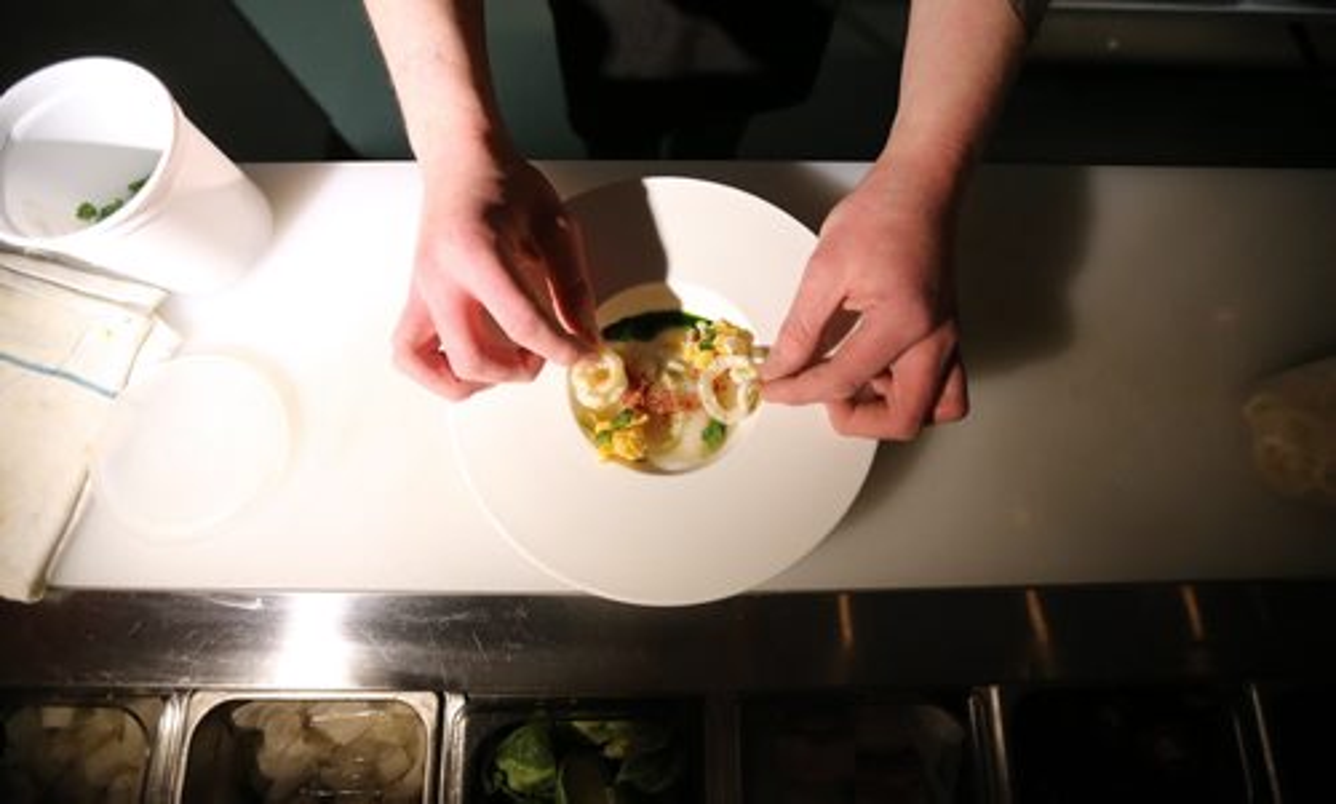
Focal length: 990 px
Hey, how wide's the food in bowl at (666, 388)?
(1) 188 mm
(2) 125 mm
(2)

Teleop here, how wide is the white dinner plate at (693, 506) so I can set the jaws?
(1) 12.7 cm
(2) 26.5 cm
(2)

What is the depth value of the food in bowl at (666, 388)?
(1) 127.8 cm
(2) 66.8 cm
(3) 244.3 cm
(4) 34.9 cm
(2)

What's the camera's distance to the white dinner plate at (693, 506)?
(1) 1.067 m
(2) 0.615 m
(2)

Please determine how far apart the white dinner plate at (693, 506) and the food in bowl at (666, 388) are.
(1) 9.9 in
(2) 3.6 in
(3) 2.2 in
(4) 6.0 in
(2)

